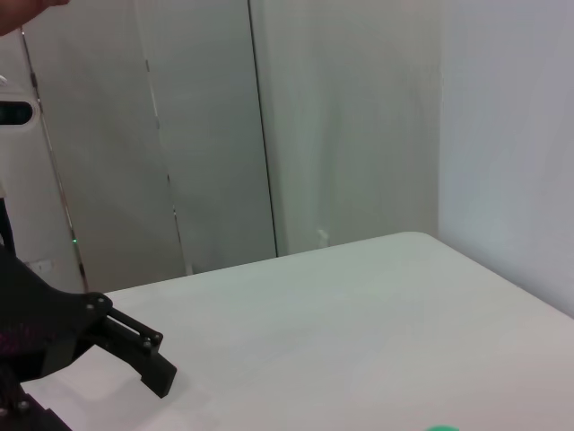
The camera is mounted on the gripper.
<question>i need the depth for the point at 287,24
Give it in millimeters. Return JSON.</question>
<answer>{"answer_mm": 1297}</answer>
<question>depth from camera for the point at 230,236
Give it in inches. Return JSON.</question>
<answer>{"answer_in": 68.4}</answer>
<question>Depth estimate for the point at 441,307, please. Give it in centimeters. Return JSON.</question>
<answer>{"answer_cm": 60.1}</answer>
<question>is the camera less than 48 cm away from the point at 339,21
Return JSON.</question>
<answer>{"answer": false}</answer>
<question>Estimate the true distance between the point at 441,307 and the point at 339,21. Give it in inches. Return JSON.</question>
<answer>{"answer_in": 25.9}</answer>
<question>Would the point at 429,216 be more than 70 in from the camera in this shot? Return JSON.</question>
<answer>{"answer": false}</answer>
